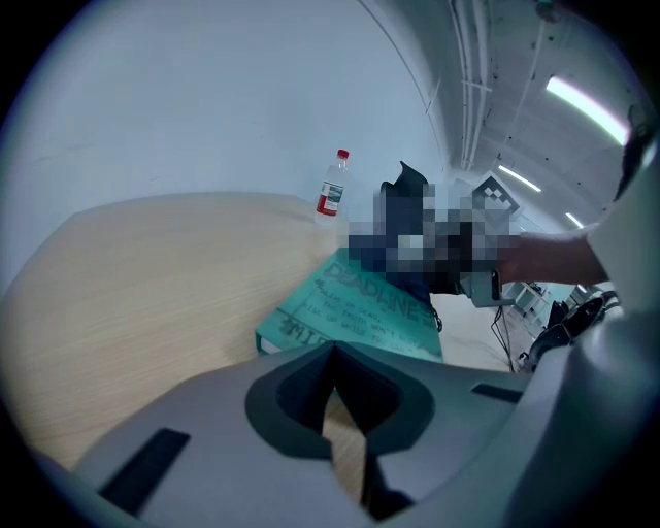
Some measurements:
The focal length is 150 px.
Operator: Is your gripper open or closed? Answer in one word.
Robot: Open
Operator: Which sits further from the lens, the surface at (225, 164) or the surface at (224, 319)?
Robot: the surface at (225, 164)
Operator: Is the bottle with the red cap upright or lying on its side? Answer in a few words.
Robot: Standing upright
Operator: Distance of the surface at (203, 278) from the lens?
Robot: 169 mm
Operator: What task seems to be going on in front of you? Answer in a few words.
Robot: Handling items on a table
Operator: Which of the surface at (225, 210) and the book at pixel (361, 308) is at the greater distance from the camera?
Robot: the surface at (225, 210)
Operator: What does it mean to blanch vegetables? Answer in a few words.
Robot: Boil briefly, then chill quickly
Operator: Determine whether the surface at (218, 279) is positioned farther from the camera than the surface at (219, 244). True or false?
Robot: false
